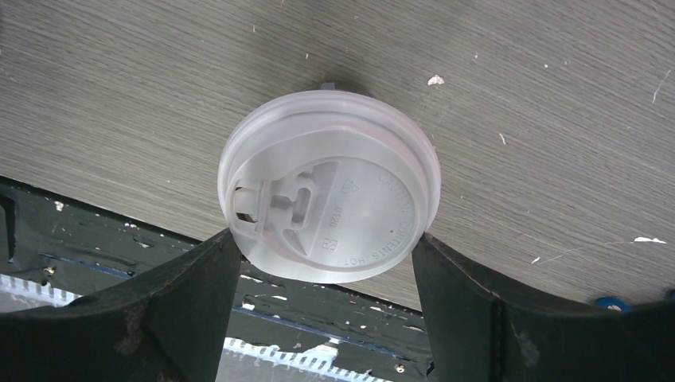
To grasp the white lid, the gripper must open about 8.4 cm.
